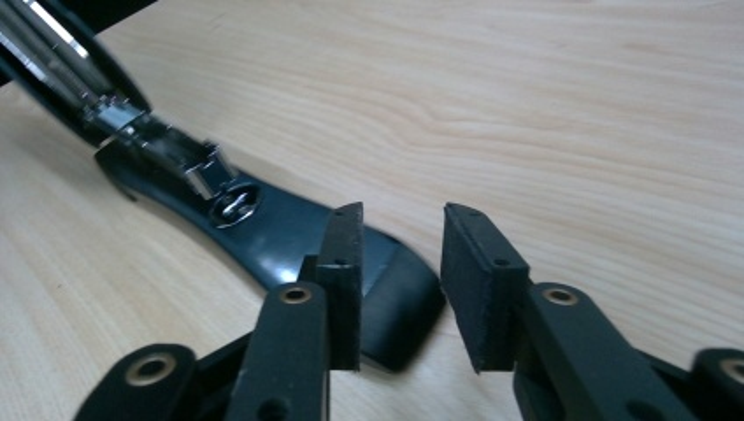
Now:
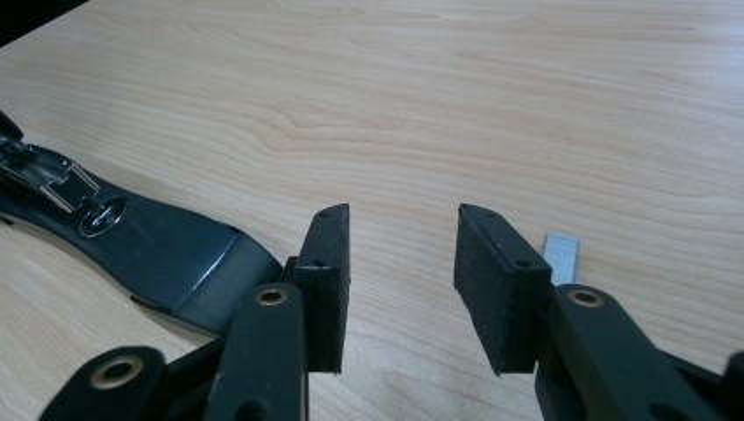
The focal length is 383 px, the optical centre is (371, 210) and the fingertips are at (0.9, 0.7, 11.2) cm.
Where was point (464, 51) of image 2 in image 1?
[636, 43]
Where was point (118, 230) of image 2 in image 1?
[252, 223]
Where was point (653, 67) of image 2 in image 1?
out of view
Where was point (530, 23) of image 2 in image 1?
[722, 11]
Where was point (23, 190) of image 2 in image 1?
[153, 167]
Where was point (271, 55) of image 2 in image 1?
[394, 38]
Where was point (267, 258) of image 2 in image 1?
[428, 273]
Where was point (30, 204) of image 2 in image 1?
[159, 183]
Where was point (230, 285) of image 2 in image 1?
[387, 300]
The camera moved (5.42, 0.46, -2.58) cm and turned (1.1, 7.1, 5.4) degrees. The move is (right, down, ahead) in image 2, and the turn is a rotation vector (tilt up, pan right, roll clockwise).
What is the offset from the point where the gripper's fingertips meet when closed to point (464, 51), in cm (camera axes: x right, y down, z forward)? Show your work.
Match in image 1: (636, 43)
Lens distortion: small
Corrected for the turn = (636, 43) rotated by (-1.1, -7.1, -5.4) degrees = (555, 43)
Disparity in x = 555 - 464 = 91 px
Pixels from centre = 555 - 371 = 184 px
Depth = (focal length × move right - pixels from centre × move ahead) / disparity = (383 × 5.42 - 184 × (-2.58)) / 91 = (2075.86 - (-474.72)) / 91 = 2550.58 / 91 = 28.0 cm
Right of the camera = (x - centre x) × depth / focal length = (464 - 371) × 28.0 / 383 = 6.8 cm
Down from the camera = (y - centre y) × depth / focal length = (51 - 210) × 28.0 / 383 = -11.6 cm
Offset = (right, down, depth) - fingertips = (6.8, -11.6, 28.0) - (0.9, 0.7, 11.2) = (5.9, -12.3, 16.8) cm
Would closing now pinch that exact spot? no
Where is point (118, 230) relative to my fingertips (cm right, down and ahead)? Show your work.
Match in image 1: (252, 223)
Lens distortion: small
Corrected for the turn = (252, 223) rotated by (-1.1, -7.1, -5.4) degrees = (200, 245)
Disparity in x = 200 - 118 = 82 px
Pixels from centre = 200 - 371 = -171 px
Depth = (focal length × move right - pixels from centre × move ahead) / disparity = (383 × 5.42 - (-171) × (-2.58)) / 82 = (2075.86 - 441.18) / 82 = 1634.68 / 82 = 19.9 cm
Right of the camera = (x - centre x) × depth / focal length = (118 - 371) × 19.9 / 383 = -13.1 cm
Down from the camera = (y - centre y) × depth / focal length = (230 - 210) × 19.9 / 383 = 1.0 cm
Offset = (right, down, depth) - fingertips = (-13.1, 1.0, 19.9) - (0.9, 0.7, 11.2) = (-14.0, 0.3, 8.7) cm
Would closing now pinch that exact spot? no
